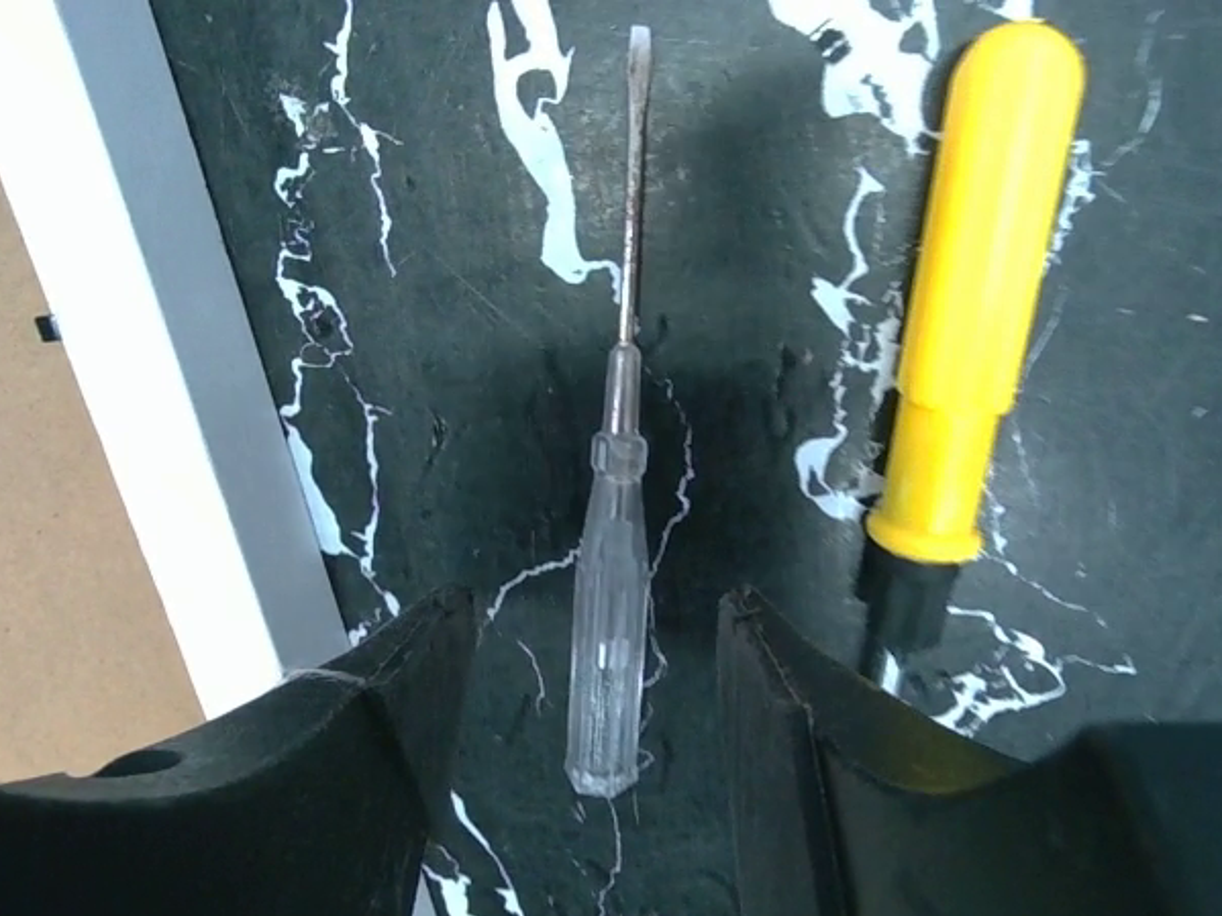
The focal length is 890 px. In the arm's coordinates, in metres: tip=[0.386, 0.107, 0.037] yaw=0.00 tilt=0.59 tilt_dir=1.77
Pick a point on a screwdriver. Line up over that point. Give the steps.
Screwdriver: at (1014, 90)
Where the gripper would land: (602, 571)
Error right in the picture ≈ 0.062 m
Error up in the picture ≈ 0.079 m
Picture right, in the arm's axes = (cos(yaw), sin(yaw)) = (cos(0.00), sin(0.00)) = (1.000, 0.000)
Picture up, in the arm's axes = (-sin(yaw), cos(yaw)) = (0.000, 1.000)
Move = error right * picture right + error up * picture up = 0.062 * (1.000, 0.000) + 0.079 * (0.000, 1.000) = (0.062, 0.079) m
New position = tip + move = (0.386, 0.107) + (0.062, 0.079) = (0.448, 0.186) m
Length of the move = sqrt(0.062^2 + 0.079^2) = 0.100 m
Lined up before moving (within 0.02 m)? 0.100 >= 0.02, so no
